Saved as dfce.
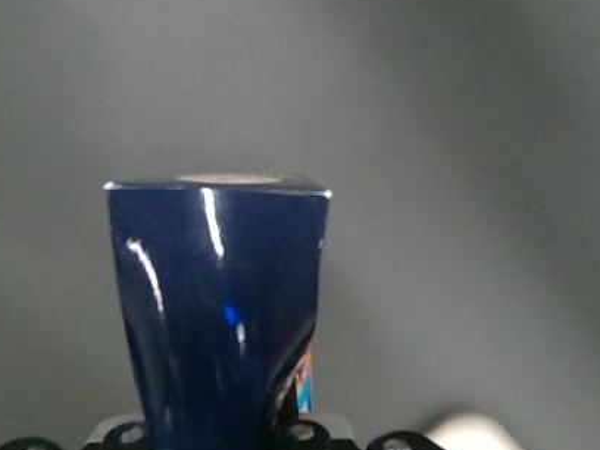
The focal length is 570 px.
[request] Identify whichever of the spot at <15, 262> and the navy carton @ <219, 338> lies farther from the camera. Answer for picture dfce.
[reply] spot at <15, 262>
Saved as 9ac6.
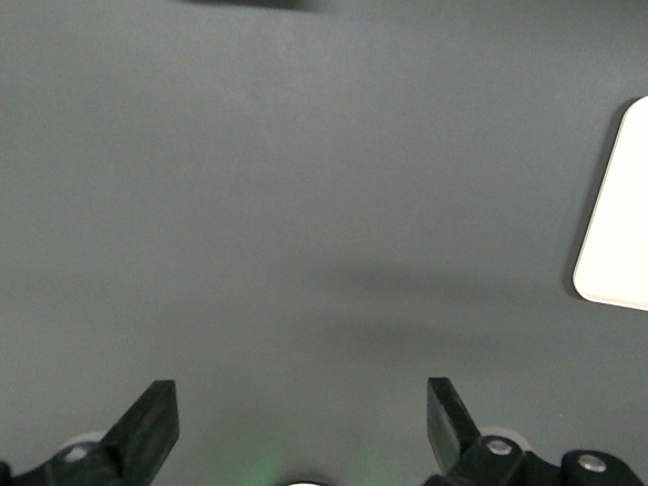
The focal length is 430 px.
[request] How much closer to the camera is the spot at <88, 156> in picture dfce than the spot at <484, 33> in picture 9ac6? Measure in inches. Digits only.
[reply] 3.3
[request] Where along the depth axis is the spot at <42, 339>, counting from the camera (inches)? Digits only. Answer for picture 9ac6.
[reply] 23.8
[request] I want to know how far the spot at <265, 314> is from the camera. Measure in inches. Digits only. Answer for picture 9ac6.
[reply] 22.7
